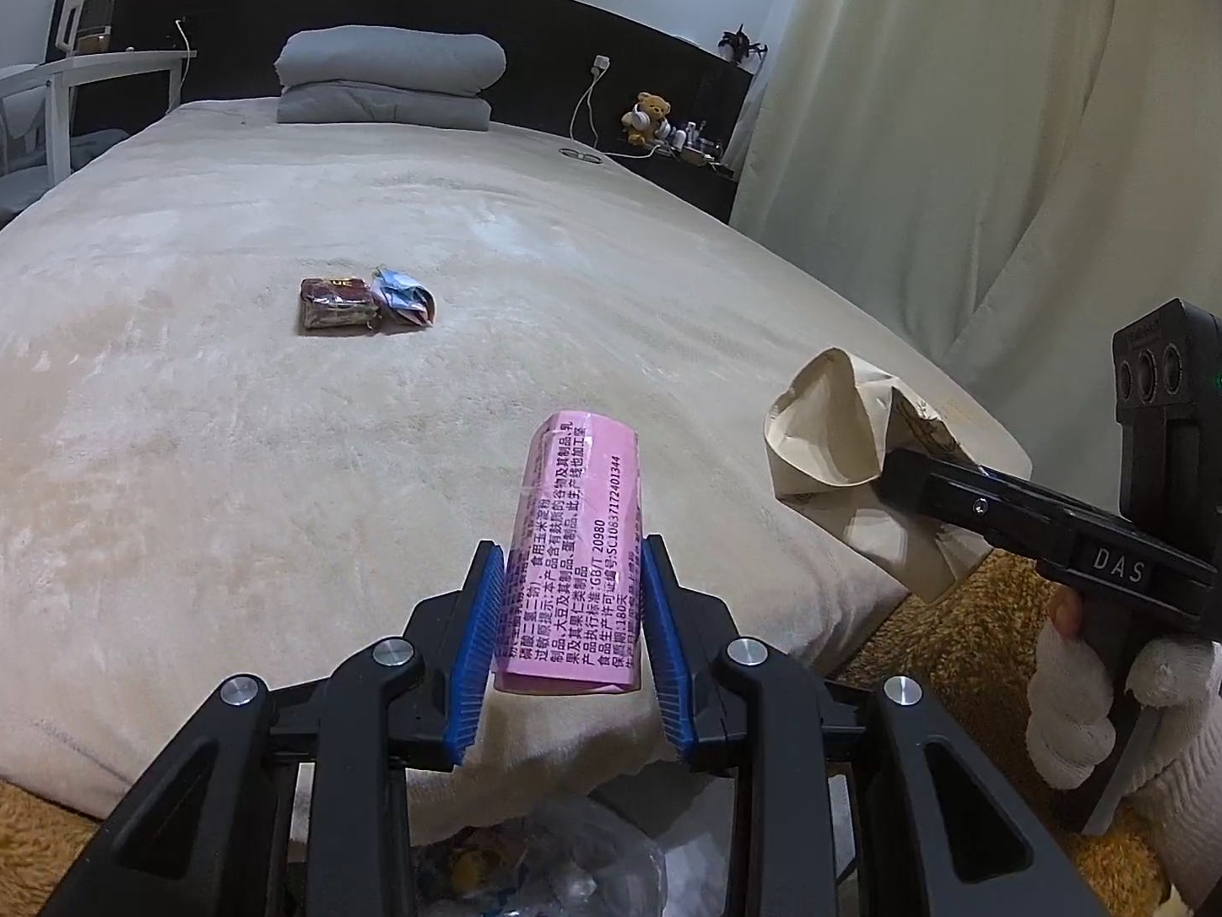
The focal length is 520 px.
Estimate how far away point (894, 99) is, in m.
1.207
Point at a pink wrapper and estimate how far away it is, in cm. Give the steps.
Pixel: (576, 558)
Edge pixels: (509, 552), (640, 555)
Span in pixels = sqrt((640 - 509)**2 + (555 - 552)**2) = 131 px
True span ~ 2.8 cm
Depth = focal length * true span / span in pixels = 520 * 2.8 / 131 = 11.1 cm
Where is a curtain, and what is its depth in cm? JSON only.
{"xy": [950, 116], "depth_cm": 103.5}
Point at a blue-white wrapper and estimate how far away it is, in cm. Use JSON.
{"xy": [402, 295], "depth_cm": 33.7}
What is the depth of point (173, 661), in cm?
14.3
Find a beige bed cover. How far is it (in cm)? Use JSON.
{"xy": [233, 406], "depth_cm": 24.8}
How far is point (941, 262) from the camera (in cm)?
114.8
